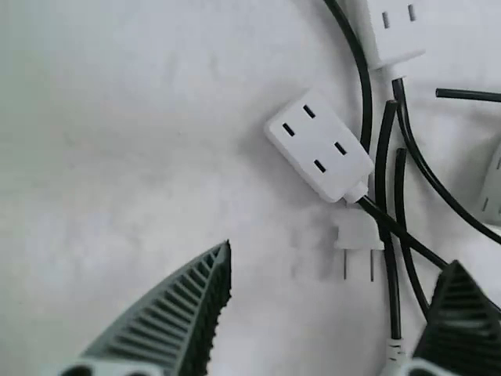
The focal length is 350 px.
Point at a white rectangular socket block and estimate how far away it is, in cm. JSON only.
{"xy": [307, 131], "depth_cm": 16.0}
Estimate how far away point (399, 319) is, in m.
0.19
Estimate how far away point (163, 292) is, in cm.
9.7
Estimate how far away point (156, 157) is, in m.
0.18
